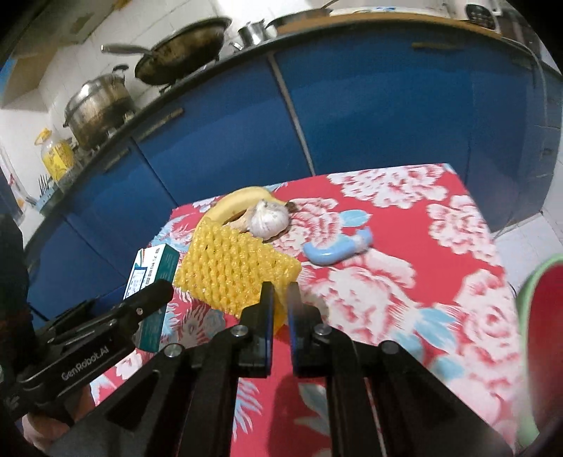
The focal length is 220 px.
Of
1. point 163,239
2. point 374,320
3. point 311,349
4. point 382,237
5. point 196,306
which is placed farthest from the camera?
point 163,239

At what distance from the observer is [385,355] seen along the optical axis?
0.06 metres

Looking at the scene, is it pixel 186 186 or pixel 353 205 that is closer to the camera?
pixel 353 205

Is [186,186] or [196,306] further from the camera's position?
[186,186]

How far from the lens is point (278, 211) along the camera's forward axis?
26.6cm

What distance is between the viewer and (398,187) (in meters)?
0.26

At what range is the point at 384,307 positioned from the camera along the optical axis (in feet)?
0.54

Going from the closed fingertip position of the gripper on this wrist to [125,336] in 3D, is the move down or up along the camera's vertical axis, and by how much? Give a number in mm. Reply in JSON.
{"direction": "down", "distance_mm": 20}

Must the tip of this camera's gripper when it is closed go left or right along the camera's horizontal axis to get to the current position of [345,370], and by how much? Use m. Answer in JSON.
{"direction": "right", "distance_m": 0.019}

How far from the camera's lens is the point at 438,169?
0.26m

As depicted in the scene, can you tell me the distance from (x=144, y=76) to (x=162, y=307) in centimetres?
68.2

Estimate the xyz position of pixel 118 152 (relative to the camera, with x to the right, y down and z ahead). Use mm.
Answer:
(-443, -221, 439)

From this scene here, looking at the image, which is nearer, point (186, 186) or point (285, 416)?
point (285, 416)

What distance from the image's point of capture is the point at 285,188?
13.90 inches

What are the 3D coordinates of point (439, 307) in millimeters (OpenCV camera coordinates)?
(138, 65, 141)

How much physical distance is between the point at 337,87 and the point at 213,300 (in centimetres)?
42.8

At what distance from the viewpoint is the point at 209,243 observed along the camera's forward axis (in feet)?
0.45

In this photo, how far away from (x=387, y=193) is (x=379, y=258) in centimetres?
10.8

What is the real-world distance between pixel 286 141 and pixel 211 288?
0.39 metres

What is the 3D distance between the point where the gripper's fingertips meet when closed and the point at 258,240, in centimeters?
3.6

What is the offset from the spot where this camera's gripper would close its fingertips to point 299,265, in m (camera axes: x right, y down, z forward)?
(0.011, -0.017, 0.003)

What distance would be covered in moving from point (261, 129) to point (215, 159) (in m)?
0.13

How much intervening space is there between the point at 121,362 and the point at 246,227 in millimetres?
282

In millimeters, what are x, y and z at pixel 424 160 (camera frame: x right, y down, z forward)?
(369, -186, 438)

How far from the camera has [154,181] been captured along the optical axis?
0.51m

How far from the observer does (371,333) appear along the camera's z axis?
0.15 metres

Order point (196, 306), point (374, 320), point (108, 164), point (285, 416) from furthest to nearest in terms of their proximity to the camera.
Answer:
point (108, 164) → point (196, 306) → point (374, 320) → point (285, 416)
